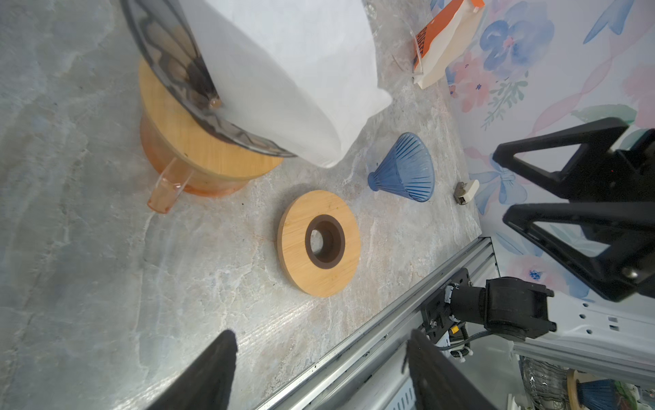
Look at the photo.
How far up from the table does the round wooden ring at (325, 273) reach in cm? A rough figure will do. 3 centimetres
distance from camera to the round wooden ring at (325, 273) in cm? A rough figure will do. 27 centimetres
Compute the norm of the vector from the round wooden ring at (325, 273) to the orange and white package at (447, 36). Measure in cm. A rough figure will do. 50 centimetres
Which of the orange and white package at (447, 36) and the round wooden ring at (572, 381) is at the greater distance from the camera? the round wooden ring
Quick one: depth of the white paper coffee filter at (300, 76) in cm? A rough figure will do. 8 centimetres
